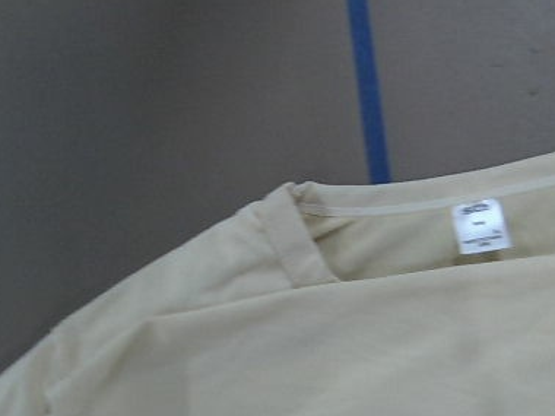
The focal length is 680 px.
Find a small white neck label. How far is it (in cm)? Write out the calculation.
Location: (482, 232)
Opposite edges: (475, 202), (486, 251)
Apparent size = √((486 - 475)² + (251 - 202)²) = 50 px
Real size ≈ 2.3 cm
Depth = focal length × real size / apparent size = 680 × 2.3 / 50 = 31.3 cm
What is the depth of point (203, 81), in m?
0.353
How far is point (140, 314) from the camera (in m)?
0.334
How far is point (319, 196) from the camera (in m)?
0.327
